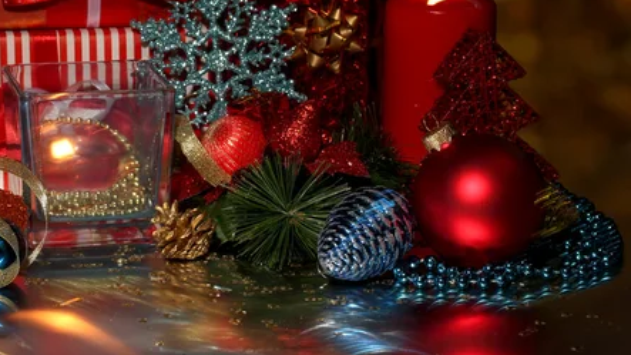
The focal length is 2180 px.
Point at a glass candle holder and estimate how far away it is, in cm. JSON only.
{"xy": [91, 148], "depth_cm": 114.6}
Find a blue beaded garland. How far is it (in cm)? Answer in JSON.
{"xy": [536, 267], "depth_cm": 112.2}
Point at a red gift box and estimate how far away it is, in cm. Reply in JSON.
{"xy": [0, 53], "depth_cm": 124.8}
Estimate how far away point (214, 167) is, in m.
1.162
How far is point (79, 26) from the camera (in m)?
1.271
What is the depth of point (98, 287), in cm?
110.5
